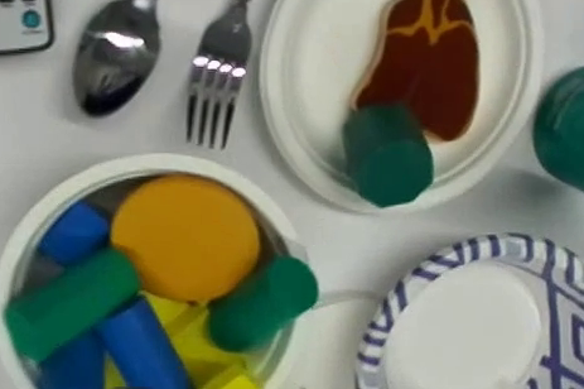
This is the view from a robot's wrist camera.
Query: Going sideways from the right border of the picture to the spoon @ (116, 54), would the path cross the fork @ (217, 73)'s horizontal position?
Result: yes
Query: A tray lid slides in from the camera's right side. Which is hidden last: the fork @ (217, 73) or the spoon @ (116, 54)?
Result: the spoon
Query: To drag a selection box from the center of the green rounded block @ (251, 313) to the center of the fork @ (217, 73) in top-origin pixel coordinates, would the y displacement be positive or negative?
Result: negative
